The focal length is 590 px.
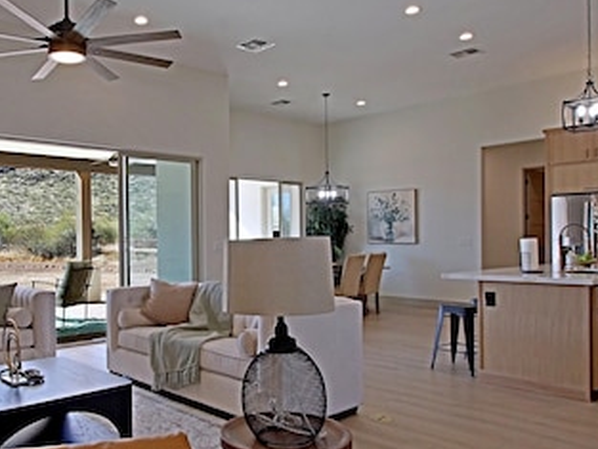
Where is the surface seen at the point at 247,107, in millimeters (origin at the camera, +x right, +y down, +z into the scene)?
(-958, -2048, 10482)

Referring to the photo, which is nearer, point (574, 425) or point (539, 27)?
point (574, 425)

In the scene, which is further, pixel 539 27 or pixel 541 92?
pixel 541 92

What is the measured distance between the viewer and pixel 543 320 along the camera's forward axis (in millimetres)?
5011

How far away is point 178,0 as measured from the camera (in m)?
5.62

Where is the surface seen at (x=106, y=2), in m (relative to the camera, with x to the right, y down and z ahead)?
(-1.14, -1.30, 3.37)

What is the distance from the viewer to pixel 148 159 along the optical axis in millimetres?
7271

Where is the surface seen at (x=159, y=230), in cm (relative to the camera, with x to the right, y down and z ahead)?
(-185, 8, 758)

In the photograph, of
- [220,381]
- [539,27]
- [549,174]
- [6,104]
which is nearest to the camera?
[220,381]

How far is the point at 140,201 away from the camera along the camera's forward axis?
7.26 m

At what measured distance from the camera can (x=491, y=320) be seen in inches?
208

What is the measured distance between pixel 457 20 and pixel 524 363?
3.65 meters

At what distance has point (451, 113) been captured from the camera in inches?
408

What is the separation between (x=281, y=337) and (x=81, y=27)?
266 cm

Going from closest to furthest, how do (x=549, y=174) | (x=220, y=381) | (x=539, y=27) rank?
(x=220, y=381) < (x=539, y=27) < (x=549, y=174)

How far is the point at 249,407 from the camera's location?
1.98m

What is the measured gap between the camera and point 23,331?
4.75 m

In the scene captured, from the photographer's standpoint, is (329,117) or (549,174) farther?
(329,117)

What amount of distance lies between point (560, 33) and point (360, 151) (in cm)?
459

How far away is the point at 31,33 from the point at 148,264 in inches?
121

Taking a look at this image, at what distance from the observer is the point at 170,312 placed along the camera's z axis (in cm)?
495

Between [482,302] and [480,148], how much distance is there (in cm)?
517

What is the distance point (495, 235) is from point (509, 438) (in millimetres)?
6732
